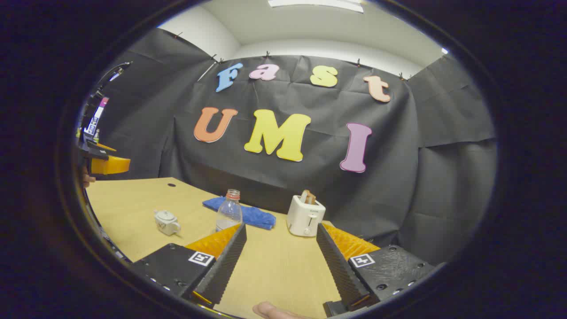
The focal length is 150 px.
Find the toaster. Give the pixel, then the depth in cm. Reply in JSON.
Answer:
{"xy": [304, 215], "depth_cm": 52.2}

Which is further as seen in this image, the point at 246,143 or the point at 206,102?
the point at 206,102

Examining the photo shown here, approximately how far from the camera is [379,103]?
0.661m

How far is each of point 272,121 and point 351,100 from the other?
51.5 centimetres

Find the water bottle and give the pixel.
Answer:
(230, 212)

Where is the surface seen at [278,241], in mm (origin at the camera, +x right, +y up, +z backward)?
(-23, -331, -451)

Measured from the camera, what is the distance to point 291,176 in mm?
766

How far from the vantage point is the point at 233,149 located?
84.3 cm

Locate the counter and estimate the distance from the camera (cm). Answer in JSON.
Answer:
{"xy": [274, 265], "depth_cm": 29.3}

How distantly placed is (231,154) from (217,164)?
0.398ft

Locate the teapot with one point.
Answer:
(166, 222)

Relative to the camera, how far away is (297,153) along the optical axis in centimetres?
76.7

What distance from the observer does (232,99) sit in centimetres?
91.8

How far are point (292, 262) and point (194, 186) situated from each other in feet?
2.956

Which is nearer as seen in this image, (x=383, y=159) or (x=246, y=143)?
(x=383, y=159)

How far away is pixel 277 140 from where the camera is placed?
31.44 inches

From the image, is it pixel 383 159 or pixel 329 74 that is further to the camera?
pixel 329 74

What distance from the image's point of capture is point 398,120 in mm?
602

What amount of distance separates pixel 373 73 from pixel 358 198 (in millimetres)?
1010

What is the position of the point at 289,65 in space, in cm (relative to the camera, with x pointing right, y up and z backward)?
(3.0, 85.6, -86.9)

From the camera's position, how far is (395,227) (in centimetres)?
50.7
